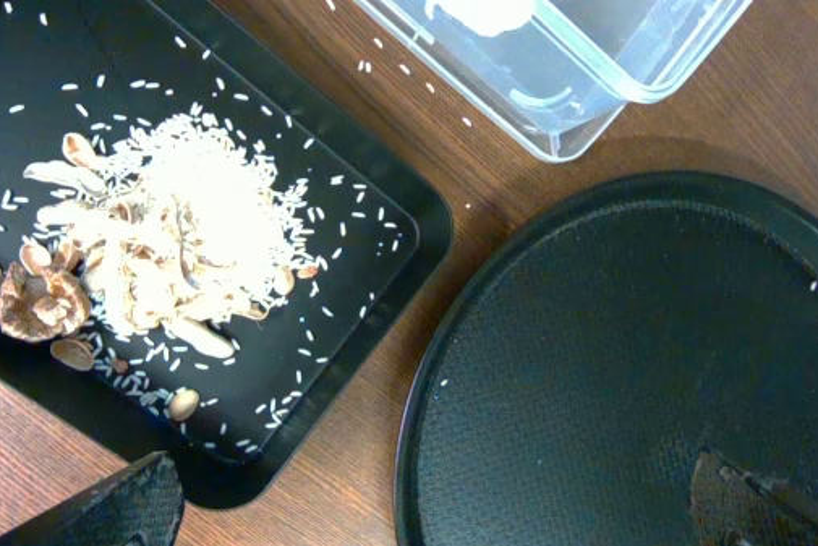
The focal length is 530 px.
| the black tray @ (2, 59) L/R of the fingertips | left |
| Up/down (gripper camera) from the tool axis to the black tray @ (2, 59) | up |
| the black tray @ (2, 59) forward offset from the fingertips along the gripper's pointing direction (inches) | 8 |
